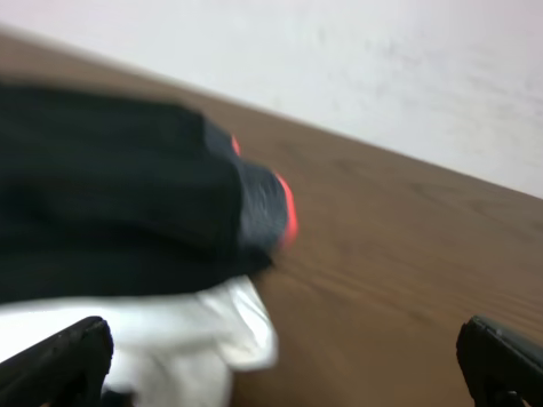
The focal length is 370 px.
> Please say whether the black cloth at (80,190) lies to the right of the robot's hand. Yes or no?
no
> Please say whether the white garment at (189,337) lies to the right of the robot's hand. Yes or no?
no
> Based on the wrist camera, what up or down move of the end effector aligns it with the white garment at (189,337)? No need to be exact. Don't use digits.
eight centimetres down
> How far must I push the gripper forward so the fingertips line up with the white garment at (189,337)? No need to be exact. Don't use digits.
eight centimetres
